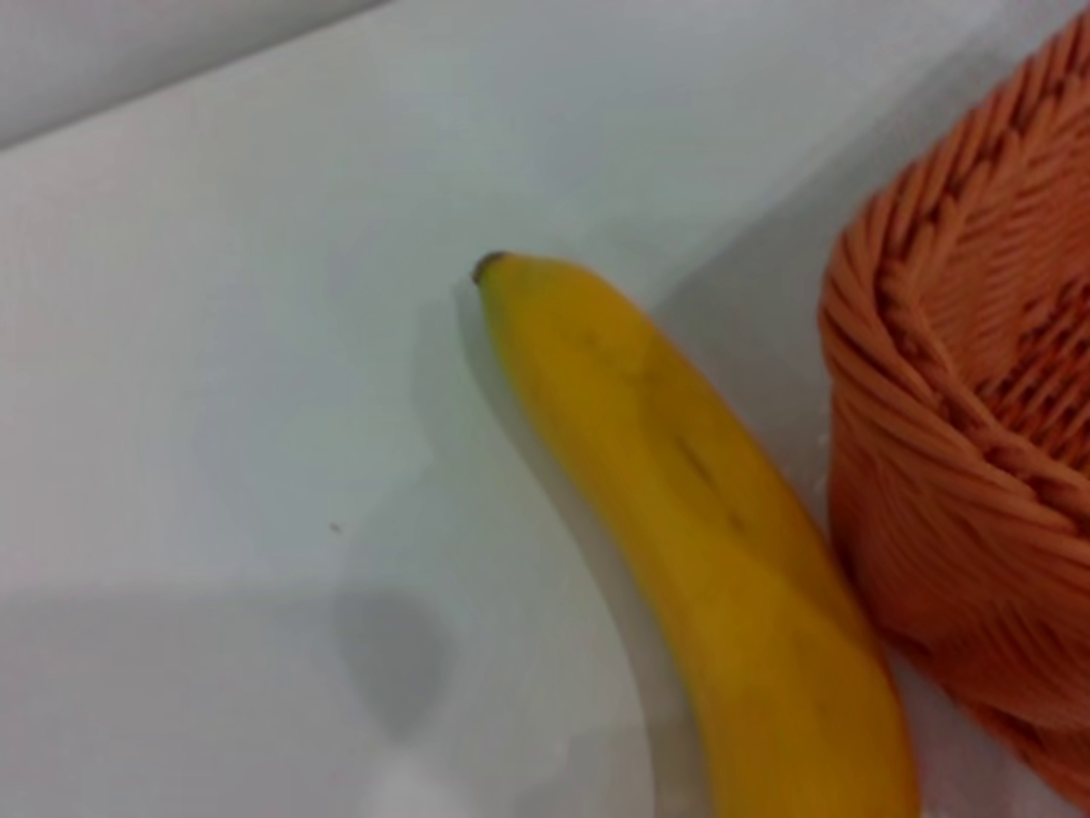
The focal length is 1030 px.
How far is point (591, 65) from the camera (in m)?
0.323
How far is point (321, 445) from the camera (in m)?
0.243
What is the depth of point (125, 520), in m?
0.227
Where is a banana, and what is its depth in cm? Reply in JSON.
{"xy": [717, 546], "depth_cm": 20.7}
